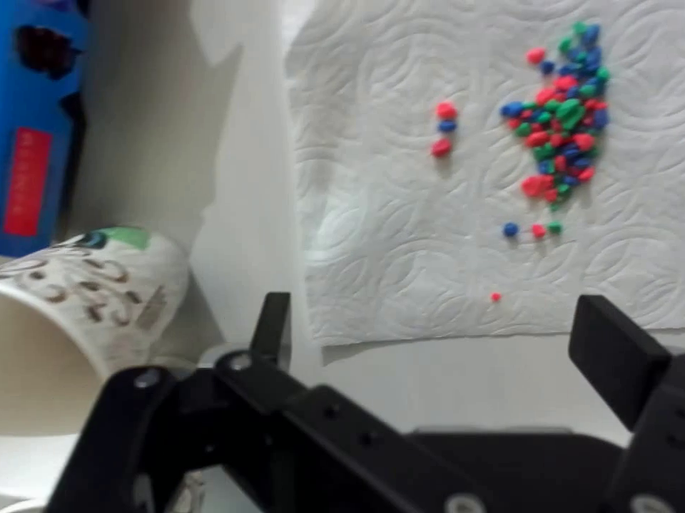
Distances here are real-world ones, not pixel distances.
The spot at pixel column 459, row 250 lies at a distance from the spot at pixel column 583, row 249 of about 2.4 inches.
The spot at pixel column 540, row 30 lies at a distance from the spot at pixel column 69, row 267 of about 8.8 inches.
The spot at pixel column 426, row 239 lies at a distance from the spot at pixel column 379, row 446 of about 7.8 inches.
When the spot at pixel column 540, row 30 and the spot at pixel column 69, row 267 are compared by distance to the camera, the closer is the spot at pixel column 69, row 267.
Relative to the camera, the spot at pixel column 637, row 355 sits at a depth of 5.0 inches.
The estimated depth of the spot at pixel column 426, row 239 from the camera is 10.8 inches.
